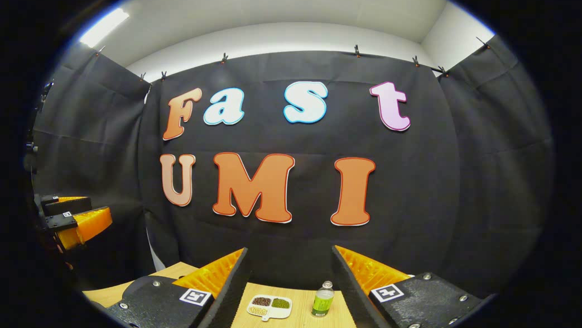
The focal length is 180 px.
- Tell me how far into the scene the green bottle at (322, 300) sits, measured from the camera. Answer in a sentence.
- I'd say 37.4 cm.
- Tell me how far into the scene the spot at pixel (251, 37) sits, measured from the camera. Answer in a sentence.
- I'd say 85.7 cm.
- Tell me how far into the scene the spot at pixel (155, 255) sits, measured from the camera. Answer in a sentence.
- I'd say 88.5 cm.
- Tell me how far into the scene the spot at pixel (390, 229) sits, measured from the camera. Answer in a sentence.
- I'd say 60.1 cm.
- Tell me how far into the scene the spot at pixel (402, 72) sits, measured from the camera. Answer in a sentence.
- I'd say 69.5 cm.
